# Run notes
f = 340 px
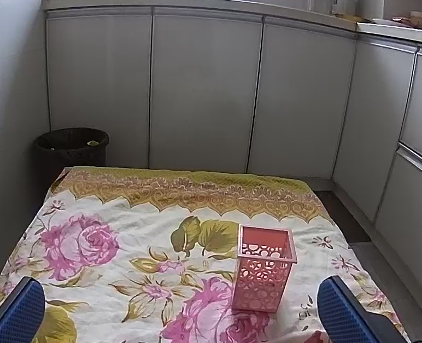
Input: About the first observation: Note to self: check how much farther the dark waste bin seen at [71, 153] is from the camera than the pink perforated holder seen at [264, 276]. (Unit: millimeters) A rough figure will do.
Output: 529 millimeters
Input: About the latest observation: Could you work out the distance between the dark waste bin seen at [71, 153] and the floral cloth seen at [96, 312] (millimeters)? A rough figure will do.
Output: 650 millimeters
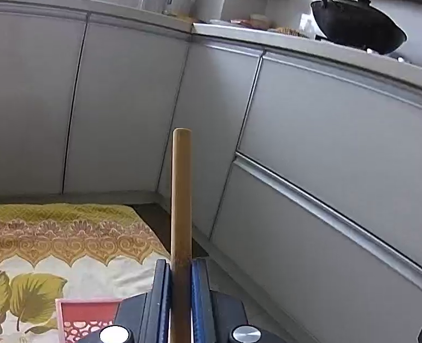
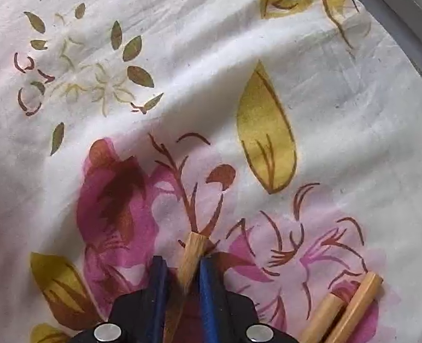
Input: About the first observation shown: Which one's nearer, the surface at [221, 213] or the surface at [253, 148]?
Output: The surface at [221, 213]
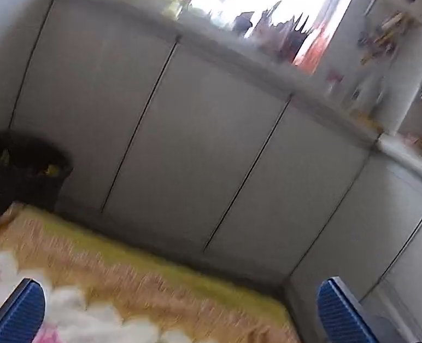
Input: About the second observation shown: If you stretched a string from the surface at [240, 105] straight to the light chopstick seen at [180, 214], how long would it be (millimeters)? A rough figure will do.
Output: 910 millimeters
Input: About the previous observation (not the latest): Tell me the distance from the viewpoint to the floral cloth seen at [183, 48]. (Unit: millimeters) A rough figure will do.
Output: 137 millimeters
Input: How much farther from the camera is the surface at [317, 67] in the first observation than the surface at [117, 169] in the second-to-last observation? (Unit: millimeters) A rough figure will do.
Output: 1122 millimeters
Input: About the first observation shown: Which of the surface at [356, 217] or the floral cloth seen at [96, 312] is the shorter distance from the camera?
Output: The floral cloth seen at [96, 312]
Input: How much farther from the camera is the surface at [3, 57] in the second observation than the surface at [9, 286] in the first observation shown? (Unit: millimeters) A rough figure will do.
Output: 421 millimeters
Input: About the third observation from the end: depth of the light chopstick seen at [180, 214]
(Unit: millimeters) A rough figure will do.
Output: 132 millimeters
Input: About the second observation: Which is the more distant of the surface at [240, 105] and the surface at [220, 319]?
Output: The surface at [240, 105]
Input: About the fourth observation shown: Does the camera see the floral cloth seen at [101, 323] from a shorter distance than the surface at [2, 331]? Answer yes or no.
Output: No
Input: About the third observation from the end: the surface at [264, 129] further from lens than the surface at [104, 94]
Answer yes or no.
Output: No
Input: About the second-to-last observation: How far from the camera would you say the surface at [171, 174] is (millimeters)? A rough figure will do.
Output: 128 millimeters
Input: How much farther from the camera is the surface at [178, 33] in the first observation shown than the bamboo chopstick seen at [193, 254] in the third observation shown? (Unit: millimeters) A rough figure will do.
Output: 1012 millimeters
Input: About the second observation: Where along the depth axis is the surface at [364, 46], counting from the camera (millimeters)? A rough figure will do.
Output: 910 millimeters
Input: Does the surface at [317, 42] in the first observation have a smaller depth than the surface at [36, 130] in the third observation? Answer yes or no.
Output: No
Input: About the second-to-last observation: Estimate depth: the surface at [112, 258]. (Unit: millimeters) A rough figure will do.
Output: 121 millimeters
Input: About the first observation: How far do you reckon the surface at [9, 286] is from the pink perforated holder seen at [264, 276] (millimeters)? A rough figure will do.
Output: 373 millimeters
